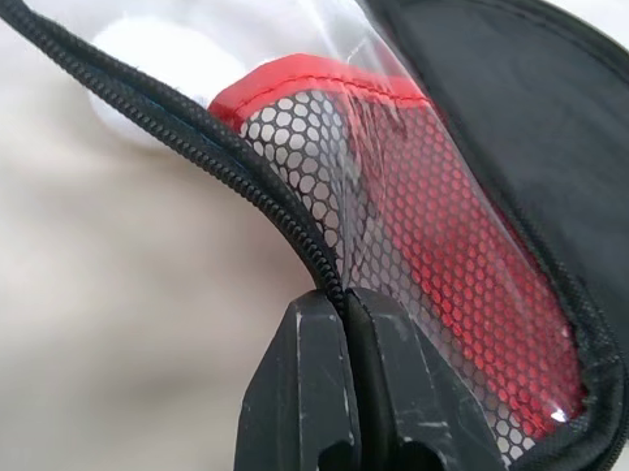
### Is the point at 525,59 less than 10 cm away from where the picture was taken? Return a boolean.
False

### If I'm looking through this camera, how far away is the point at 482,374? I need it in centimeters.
12.6 cm

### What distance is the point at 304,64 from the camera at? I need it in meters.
0.116 m

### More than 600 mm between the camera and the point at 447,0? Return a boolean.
False

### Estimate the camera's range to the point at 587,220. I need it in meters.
0.205 m

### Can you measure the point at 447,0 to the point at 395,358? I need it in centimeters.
22.3 cm

